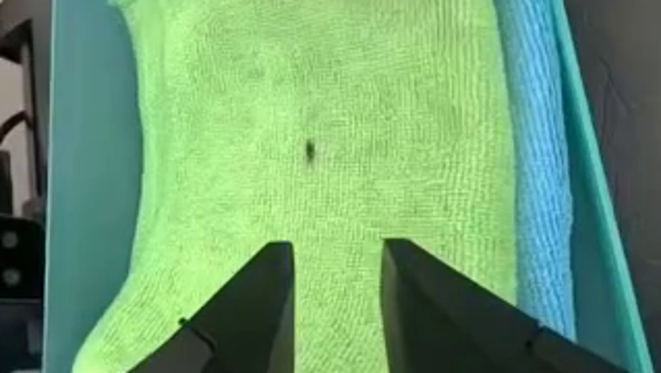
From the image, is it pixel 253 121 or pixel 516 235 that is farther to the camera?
pixel 253 121

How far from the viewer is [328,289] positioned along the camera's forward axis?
8.44 inches

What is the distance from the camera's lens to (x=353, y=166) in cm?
22.3

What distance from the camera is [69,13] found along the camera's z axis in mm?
270

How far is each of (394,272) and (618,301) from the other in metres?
0.14

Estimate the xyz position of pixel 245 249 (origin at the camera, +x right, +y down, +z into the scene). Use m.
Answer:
(-0.030, 0.022, 0.235)

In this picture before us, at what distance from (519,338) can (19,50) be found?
0.39 metres

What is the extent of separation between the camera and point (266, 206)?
236mm

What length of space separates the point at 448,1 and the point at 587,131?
57 millimetres

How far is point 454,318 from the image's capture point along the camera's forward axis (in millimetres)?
78

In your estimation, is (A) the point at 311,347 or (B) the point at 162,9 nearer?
(A) the point at 311,347

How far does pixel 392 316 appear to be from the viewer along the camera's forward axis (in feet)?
0.32

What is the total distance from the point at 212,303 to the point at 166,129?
20.3 cm

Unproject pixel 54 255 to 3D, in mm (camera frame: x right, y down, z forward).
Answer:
(-102, 26, 241)

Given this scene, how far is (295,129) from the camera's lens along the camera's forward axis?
0.24m

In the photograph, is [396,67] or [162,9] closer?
[396,67]

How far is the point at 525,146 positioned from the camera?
202mm

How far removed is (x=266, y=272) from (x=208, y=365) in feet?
0.09

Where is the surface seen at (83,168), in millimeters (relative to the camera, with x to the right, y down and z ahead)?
(-98, -7, 259)

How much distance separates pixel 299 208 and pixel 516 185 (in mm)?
71

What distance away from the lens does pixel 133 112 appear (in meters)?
0.28
